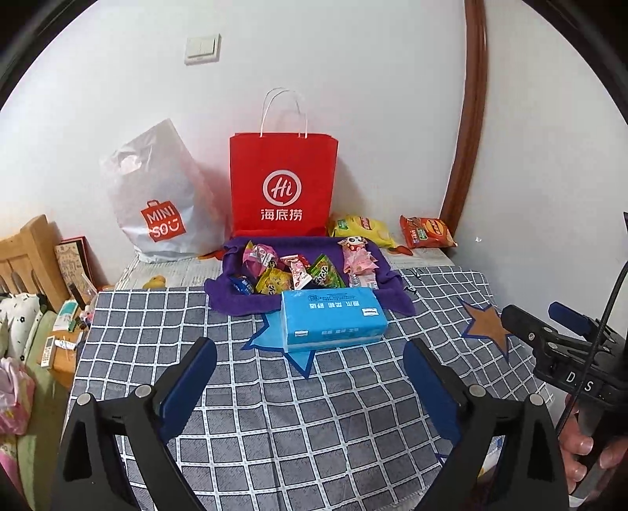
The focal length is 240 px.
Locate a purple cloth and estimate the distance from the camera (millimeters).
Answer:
(240, 303), 390 millimeters

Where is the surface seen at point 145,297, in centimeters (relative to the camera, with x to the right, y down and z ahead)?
(-32.0, 4.6, 39.0)

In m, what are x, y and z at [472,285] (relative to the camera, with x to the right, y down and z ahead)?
(0.435, 0.033, 0.540)

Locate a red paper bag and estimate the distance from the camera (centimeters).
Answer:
(283, 181), 49.7 centimeters

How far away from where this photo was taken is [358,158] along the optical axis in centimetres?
61.0

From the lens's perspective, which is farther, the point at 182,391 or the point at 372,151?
the point at 372,151

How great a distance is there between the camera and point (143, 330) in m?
0.344

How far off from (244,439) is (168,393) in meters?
0.236

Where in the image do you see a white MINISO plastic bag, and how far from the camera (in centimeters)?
(161, 197), 40.6 centimeters

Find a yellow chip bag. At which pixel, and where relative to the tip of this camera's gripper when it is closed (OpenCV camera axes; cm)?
(363, 228), offset (14.4, -15.5, 50.3)

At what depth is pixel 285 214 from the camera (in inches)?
21.42

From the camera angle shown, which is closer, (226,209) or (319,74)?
(319,74)

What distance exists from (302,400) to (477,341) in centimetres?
35.6

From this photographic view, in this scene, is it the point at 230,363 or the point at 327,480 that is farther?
the point at 230,363

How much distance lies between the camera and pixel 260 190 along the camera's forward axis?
1.647 feet

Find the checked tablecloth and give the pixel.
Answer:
(275,413)

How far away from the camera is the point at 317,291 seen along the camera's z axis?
38.7 cm

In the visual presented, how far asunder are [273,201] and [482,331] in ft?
1.774

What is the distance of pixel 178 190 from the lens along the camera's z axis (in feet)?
1.345

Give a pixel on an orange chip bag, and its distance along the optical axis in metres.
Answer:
(428, 232), 0.676 metres

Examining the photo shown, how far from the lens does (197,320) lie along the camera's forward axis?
38.2cm

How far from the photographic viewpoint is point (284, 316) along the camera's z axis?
1.160 feet

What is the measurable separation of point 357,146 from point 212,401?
0.663m
